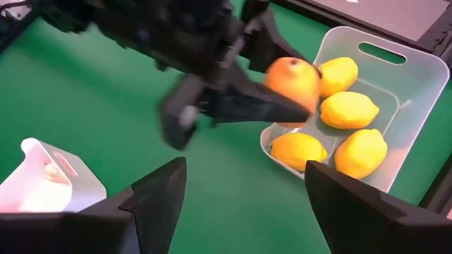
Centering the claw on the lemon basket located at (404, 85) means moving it 221 mm right and 3 mm up.
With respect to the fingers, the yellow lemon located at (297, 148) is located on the right.
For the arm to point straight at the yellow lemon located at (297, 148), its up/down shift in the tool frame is 67 mm down.
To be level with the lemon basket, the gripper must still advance 203 mm.
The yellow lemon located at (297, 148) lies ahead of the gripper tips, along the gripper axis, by 160 mm.
